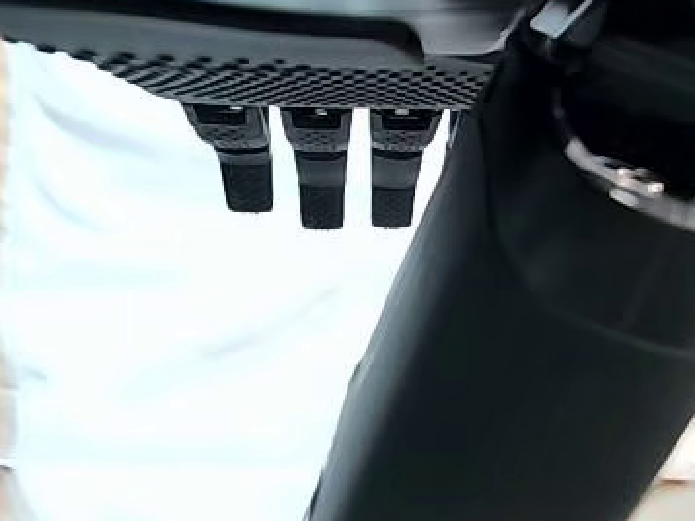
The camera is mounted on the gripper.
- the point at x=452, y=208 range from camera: 6 cm.
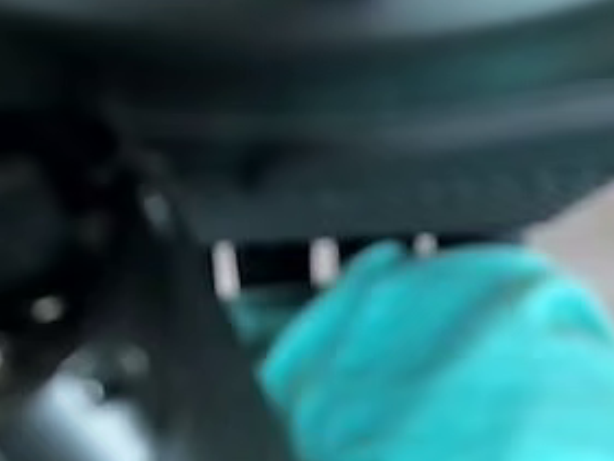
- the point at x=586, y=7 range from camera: 5 cm.
